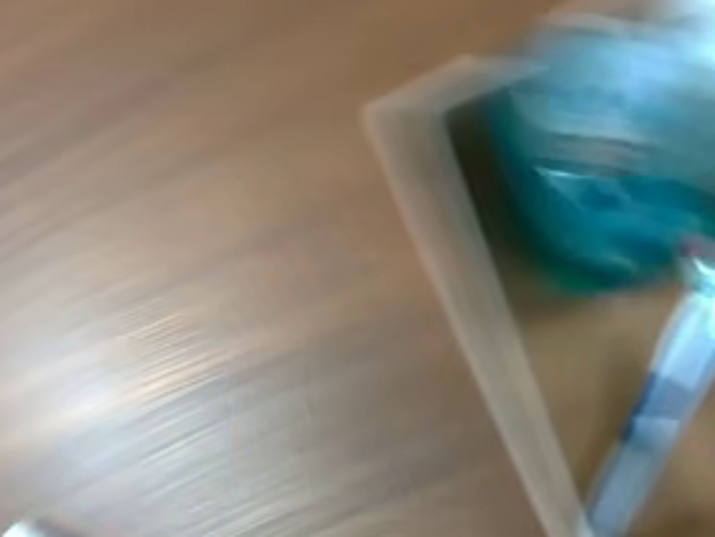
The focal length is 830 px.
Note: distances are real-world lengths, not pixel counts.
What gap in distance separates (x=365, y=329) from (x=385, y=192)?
0.063m

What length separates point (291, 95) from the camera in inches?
15.47

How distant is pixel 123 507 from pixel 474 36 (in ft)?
0.892

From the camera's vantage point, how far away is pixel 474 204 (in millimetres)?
366

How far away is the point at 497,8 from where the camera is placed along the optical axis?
376mm

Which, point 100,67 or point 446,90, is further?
point 100,67

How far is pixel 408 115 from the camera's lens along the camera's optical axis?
1.241 ft

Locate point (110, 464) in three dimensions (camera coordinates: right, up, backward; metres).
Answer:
(-0.117, -0.093, -0.392)

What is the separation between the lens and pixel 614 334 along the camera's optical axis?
34.7 centimetres

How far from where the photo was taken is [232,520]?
1.231 feet

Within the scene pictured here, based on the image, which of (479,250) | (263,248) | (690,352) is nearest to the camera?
(690,352)

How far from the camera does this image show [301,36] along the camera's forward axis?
39.5 centimetres

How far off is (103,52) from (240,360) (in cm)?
16.9

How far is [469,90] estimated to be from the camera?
0.374 m

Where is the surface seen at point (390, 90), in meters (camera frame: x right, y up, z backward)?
(0.015, 0.081, -0.382)

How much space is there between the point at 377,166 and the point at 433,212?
34 millimetres

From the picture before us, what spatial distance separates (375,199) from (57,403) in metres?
0.183

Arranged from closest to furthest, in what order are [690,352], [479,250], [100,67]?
[690,352]
[479,250]
[100,67]

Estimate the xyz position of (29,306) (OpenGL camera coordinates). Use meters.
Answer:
(-0.161, -0.019, -0.411)

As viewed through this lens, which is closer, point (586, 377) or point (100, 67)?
point (586, 377)

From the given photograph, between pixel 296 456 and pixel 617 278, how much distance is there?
16.2 cm

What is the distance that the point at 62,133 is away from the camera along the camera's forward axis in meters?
0.418
